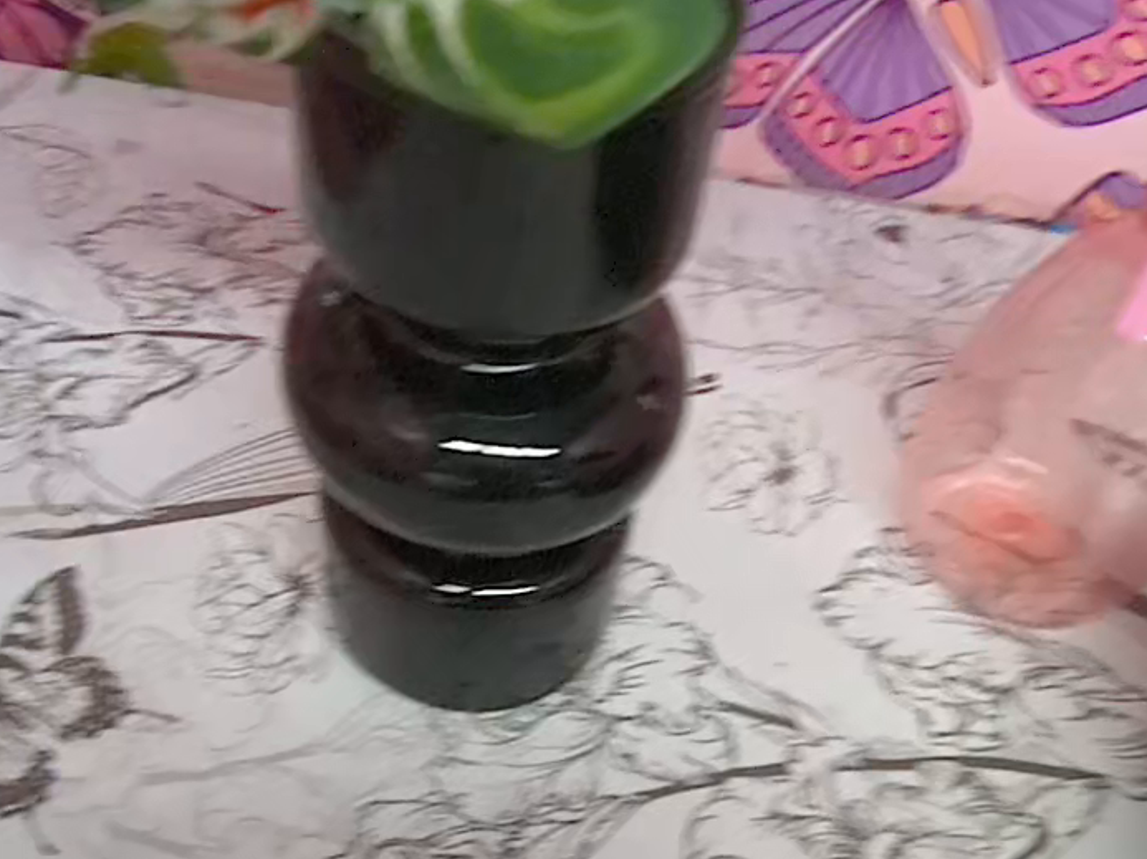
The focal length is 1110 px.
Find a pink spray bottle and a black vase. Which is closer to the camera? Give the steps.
Pink spray bottle: pixel (1086, 412), depth ≈ 31.4 cm
Black vase: pixel (479, 330), depth ≈ 23.1 cm
Comparison: 23.1 < 31.4
Answer: black vase
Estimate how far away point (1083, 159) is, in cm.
49.3
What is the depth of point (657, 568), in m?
0.370
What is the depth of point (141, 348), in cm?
40.9
